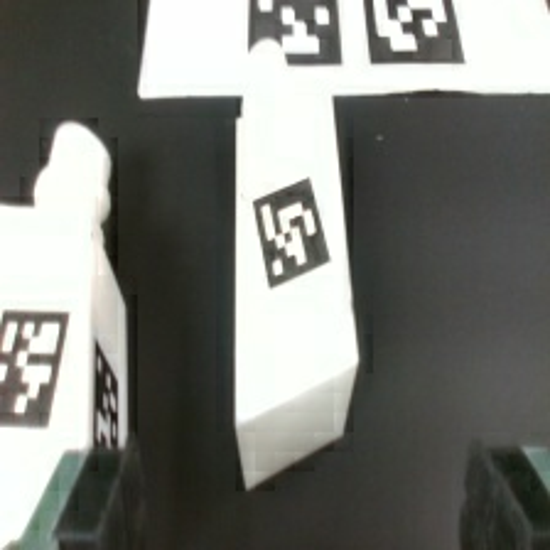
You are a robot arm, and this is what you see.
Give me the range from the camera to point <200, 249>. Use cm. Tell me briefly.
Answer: From the viewpoint of this photo, point <200, 249> is 16.0 cm away.
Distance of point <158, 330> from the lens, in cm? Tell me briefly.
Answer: The z-distance from the camera to point <158, 330> is 14.9 cm.
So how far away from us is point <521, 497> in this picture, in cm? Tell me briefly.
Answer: In this image, the depth of point <521, 497> is roughly 7.1 cm.
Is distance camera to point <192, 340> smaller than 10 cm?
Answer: Nope
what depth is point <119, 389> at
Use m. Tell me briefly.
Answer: From where the picture was taken, point <119, 389> is about 0.133 m away.
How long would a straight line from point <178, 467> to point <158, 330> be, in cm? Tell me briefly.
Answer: The estimated distance from point <158, 330> to point <178, 467> is 3.2 cm.
